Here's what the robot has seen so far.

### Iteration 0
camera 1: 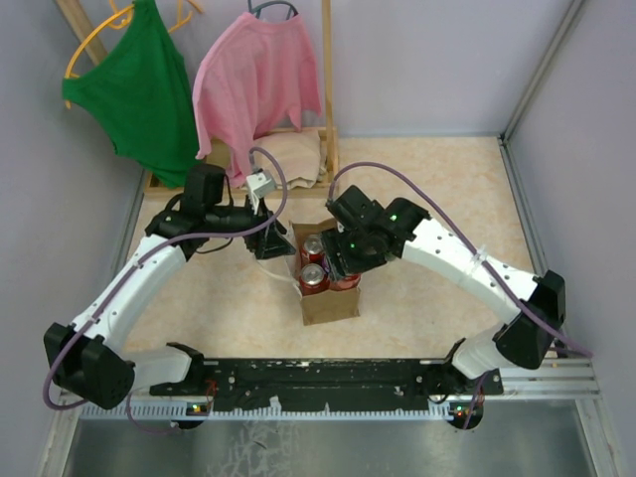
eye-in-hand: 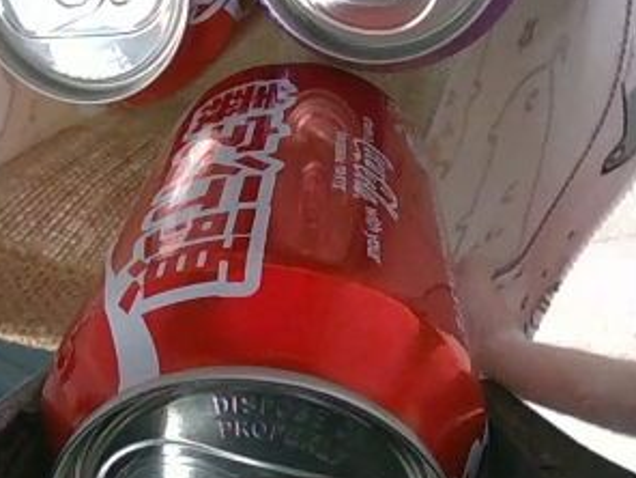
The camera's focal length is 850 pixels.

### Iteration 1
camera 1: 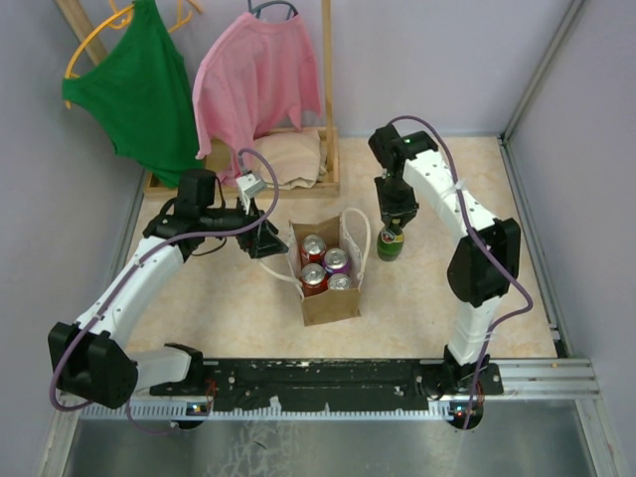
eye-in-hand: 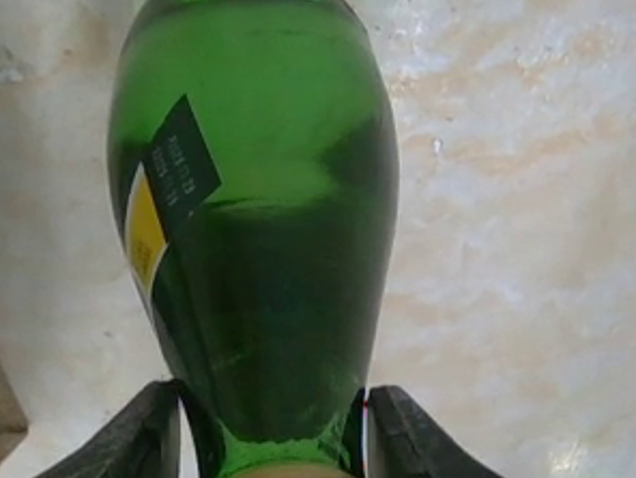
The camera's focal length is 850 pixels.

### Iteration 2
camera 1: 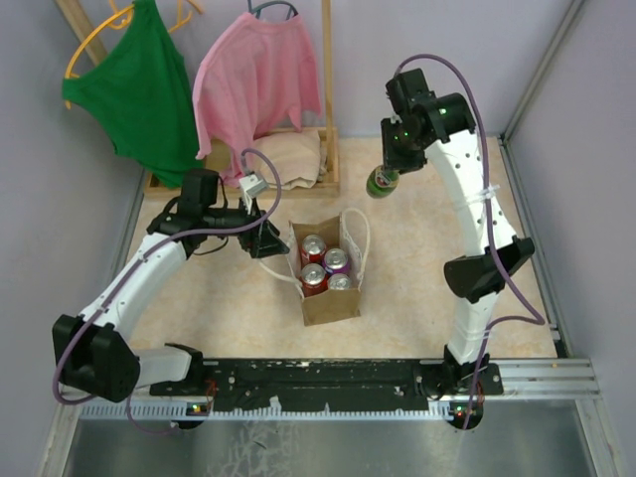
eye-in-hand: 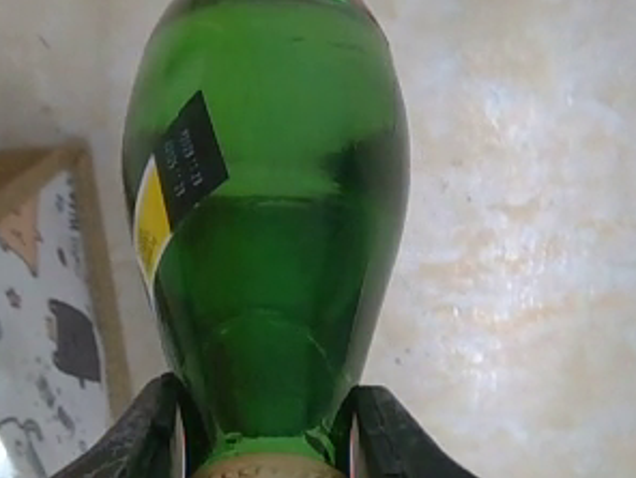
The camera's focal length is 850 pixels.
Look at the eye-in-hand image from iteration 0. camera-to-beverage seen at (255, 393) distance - 10.0 cm
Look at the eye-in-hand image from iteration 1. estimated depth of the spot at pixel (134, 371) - 33.7 cm
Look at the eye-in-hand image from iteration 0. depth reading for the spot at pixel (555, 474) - 9.7 cm
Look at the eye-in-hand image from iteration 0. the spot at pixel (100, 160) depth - 24.4 cm
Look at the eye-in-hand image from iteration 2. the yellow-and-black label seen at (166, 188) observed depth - 16.3 cm
